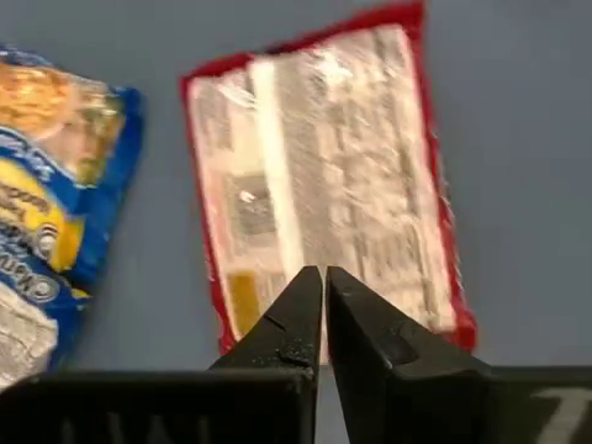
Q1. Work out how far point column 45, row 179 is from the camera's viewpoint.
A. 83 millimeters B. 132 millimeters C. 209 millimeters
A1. C. 209 millimeters

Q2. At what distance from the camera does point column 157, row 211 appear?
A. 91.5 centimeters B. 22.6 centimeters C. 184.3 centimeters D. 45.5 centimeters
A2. B. 22.6 centimeters

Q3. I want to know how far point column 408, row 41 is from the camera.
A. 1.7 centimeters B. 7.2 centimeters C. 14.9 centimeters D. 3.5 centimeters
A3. C. 14.9 centimeters

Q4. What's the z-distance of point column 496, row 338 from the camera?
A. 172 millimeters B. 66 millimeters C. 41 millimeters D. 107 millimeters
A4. A. 172 millimeters

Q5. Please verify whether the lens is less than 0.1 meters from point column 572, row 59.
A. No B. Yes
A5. A. No

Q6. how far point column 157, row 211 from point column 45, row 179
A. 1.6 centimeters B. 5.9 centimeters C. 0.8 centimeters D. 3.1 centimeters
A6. B. 5.9 centimeters

